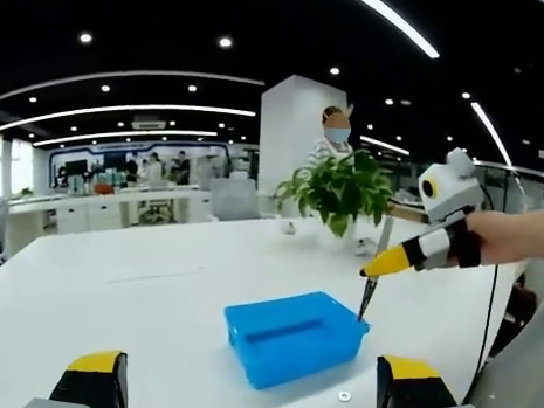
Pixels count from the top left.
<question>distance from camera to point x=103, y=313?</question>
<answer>12.8 in from the camera.</answer>
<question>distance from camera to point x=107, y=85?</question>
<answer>120.6 in from the camera.</answer>
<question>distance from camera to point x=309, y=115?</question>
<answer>125.5 in from the camera.</answer>
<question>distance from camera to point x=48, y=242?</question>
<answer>26.4 in from the camera.</answer>
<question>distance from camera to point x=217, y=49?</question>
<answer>110.5 in from the camera.</answer>
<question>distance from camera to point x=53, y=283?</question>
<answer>15.3 in from the camera.</answer>
